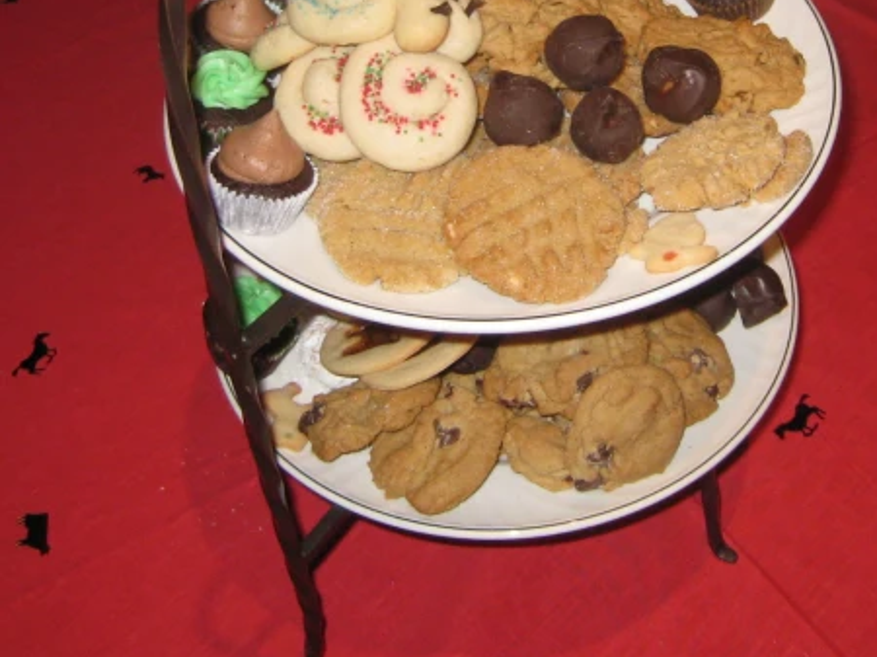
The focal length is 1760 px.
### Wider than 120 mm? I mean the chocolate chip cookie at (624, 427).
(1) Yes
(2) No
2

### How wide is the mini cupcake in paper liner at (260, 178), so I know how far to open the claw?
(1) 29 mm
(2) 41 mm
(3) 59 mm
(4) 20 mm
2

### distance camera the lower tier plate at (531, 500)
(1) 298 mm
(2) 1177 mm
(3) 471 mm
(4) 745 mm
4

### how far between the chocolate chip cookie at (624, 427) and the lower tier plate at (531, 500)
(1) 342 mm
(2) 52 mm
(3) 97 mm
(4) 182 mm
2

